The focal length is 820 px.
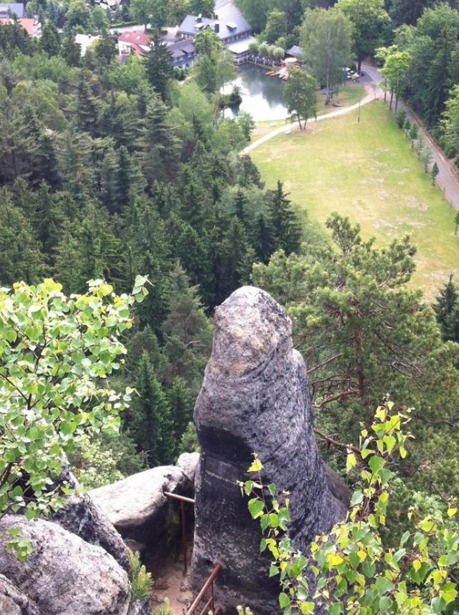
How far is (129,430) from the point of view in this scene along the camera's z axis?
41.7 metres

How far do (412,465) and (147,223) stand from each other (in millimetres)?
38941

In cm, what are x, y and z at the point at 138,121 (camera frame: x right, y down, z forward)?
(-849, -1737, 7701)

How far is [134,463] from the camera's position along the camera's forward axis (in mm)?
38527

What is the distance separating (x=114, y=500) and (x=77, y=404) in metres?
11.7

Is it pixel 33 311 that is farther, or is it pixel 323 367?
pixel 323 367

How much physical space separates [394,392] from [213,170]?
48792mm

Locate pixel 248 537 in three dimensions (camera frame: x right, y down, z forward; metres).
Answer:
(0.43, 5.20, 18.42)

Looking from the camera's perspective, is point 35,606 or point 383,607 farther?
point 35,606

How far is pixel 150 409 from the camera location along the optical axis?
1617 inches

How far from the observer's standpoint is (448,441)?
26746mm

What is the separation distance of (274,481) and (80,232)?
4156 centimetres

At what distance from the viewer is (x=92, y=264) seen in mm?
52644

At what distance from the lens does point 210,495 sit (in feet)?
60.9

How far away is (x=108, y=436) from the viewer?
39.6 meters

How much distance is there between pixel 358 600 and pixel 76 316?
4835mm

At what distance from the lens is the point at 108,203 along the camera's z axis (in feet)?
238

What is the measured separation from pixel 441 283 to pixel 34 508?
6335cm

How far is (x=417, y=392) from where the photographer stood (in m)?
27.7

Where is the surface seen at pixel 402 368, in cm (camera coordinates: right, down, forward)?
(584, 208, 2790)

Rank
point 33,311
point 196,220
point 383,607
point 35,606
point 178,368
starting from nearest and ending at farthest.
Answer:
point 383,607 → point 33,311 → point 35,606 → point 178,368 → point 196,220

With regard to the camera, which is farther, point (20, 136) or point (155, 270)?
point (20, 136)

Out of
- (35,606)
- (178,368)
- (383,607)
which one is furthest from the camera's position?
(178,368)
